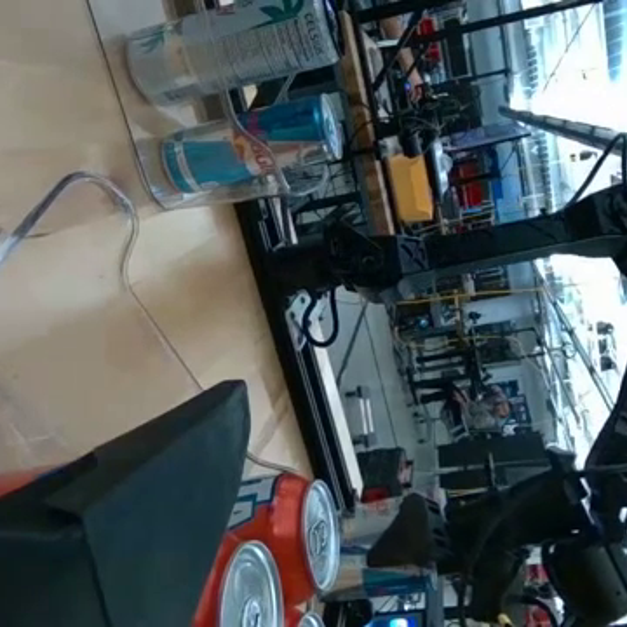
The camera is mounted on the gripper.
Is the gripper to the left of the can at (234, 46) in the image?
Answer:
no
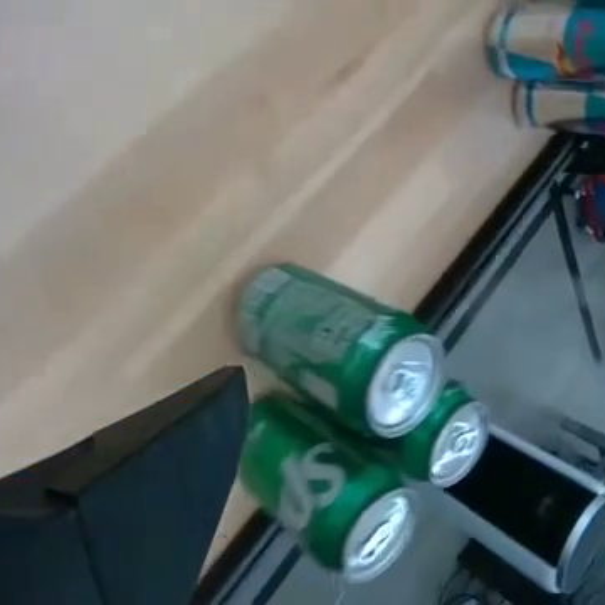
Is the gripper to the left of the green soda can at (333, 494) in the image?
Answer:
no
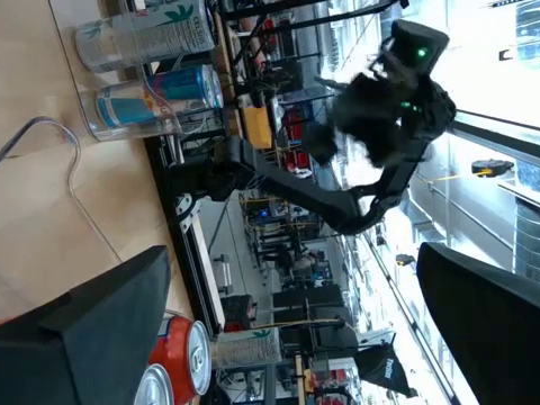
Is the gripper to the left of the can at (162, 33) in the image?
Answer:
no
